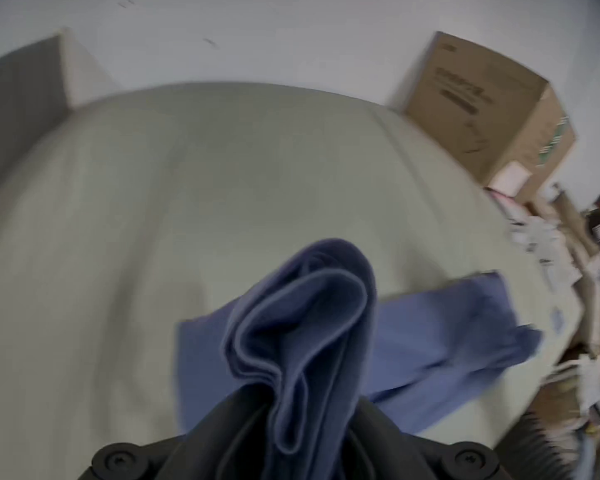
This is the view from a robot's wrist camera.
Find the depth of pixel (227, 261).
25.6 cm

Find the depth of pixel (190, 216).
28.9 cm

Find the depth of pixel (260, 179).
37.1 cm

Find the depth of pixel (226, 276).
24.3 cm

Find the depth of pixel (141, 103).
57.2 cm

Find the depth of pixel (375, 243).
32.9 cm

